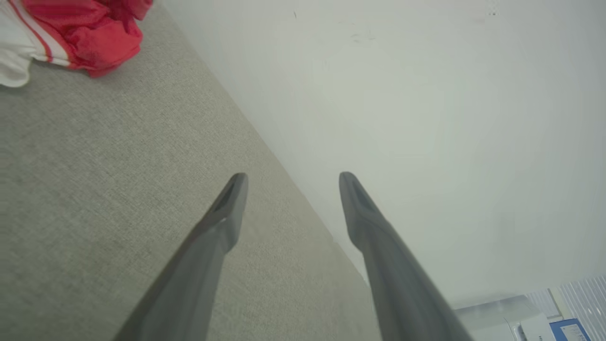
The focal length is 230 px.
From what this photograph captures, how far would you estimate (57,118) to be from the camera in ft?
0.515

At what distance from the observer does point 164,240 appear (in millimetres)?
191

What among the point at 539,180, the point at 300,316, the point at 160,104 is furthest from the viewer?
the point at 539,180

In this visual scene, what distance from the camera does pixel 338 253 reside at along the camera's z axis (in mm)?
556

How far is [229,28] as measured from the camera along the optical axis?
51.3 centimetres

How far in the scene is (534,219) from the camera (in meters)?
0.749

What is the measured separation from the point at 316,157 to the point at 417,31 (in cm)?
38.6

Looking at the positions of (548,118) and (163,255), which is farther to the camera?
(548,118)

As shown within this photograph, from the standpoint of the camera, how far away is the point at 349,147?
653 millimetres

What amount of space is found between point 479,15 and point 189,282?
685 mm

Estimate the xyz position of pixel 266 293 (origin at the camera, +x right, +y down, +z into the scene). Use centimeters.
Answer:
(-4.1, 15.3, 27.1)

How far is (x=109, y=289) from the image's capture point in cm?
14.7

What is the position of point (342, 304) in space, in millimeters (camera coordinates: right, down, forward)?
(80, 275, 446)

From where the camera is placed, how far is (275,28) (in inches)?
20.07

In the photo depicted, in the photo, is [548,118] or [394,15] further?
[548,118]

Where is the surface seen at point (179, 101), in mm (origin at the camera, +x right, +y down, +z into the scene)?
(-148, -75, 279)

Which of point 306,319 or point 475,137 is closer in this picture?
point 306,319

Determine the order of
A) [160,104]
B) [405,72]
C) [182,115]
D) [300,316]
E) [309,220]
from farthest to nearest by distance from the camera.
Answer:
[405,72]
[309,220]
[300,316]
[182,115]
[160,104]

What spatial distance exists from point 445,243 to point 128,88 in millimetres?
1000

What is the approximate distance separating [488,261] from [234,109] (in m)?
1.083

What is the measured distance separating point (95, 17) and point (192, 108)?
0.135 meters

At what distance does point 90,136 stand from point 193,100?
0.148 metres

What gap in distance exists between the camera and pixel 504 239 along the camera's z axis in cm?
81.4
